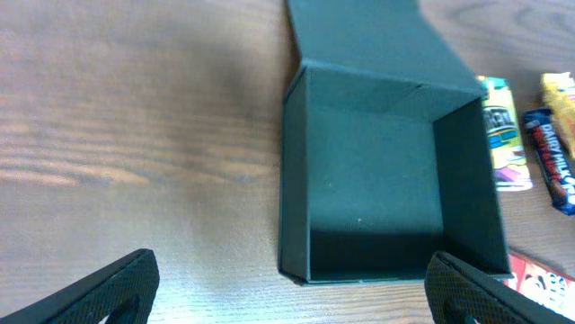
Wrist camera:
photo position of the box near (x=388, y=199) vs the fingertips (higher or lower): Higher.
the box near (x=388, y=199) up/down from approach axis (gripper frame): Down by 11.1cm.
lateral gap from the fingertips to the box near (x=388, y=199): Right by 11.3cm.
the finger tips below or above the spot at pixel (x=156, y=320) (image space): Above.
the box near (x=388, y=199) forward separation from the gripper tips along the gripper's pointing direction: 21.0cm.
